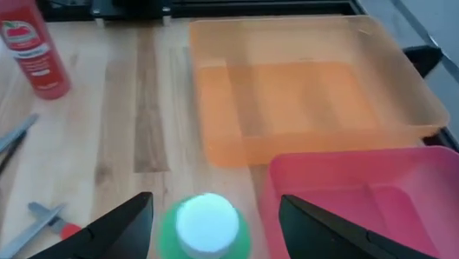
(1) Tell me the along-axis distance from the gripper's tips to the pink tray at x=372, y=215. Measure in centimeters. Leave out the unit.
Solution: 16.2
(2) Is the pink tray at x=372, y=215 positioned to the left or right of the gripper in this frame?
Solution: right
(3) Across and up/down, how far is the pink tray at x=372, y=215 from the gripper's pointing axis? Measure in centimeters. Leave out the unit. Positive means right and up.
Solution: 18.2, -10.8
